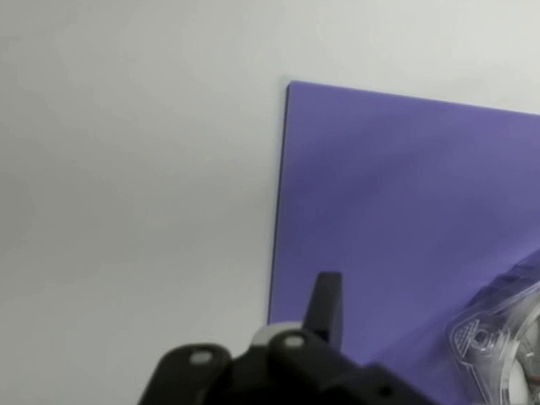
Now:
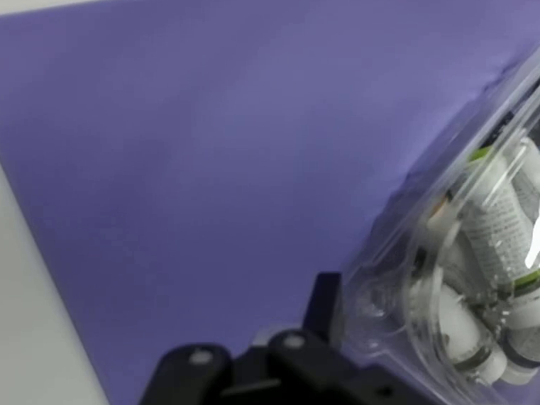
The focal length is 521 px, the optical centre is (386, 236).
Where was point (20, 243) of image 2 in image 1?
[268, 219]
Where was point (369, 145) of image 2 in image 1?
[496, 236]
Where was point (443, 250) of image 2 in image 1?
[524, 325]
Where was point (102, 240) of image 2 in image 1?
[312, 235]
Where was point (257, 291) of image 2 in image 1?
[386, 307]
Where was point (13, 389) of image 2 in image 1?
[220, 309]
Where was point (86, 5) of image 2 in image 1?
[367, 94]
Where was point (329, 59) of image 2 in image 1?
[493, 171]
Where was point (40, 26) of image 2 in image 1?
[338, 98]
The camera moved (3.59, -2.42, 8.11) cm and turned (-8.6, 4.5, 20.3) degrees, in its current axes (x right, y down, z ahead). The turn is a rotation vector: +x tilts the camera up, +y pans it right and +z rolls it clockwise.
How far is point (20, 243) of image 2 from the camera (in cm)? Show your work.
Same point in image 1: (268, 219)
Lens distortion: small
With the camera's turn undone = (268, 219) rotated by (8.6, -4.5, -20.3) degrees = (211, 191)
Parallax in x = 211 - 20 = 191 px
Pixels from centre = 211 - 386 = -175 px
Depth = (focal length * move right - pixels from centre * move ahead) / parallax = (521 * 3.59 - (-175) * 8.11) / 191 = (1870.39 - (-1419.25)) / 191 = 3289.64 / 191 = 17.2 cm
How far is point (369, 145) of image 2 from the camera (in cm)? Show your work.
Same point in image 1: (496, 236)
Lens distortion: small
With the camera's turn undone = (496, 236) rotated by (8.6, -4.5, -20.3) degrees = (435, 128)
Parallax in x = 435 - 369 = 66 px
Pixels from centre = 435 - 386 = 49 px
Depth = (focal length * move right - pixels from centre * move ahead) / parallax = (521 * 3.59 - 49 * 8.11) / 66 = (1870.39 - 397.39) / 66 = 1473 / 66 = 22.3 cm
